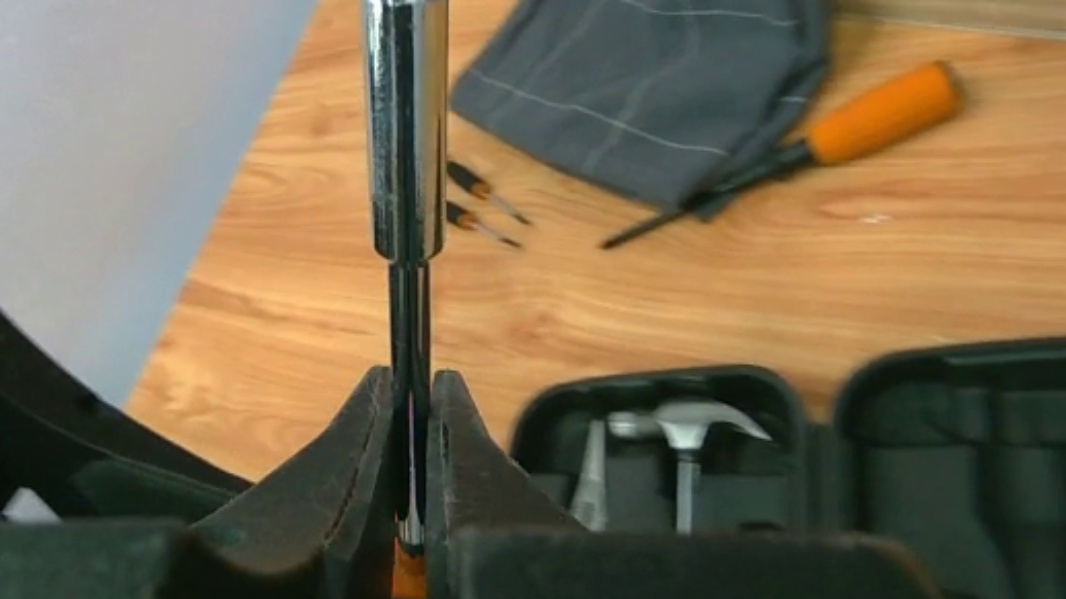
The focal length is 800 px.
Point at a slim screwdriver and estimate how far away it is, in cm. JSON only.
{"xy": [920, 97], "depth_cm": 35.2}
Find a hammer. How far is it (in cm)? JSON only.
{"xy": [684, 425], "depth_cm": 35.3}
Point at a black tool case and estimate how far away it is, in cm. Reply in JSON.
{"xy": [972, 455], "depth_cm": 29.0}
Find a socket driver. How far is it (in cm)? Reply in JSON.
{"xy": [404, 9], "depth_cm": 8.5}
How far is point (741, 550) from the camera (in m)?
0.03
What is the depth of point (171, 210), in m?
0.78
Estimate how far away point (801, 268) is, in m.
0.38
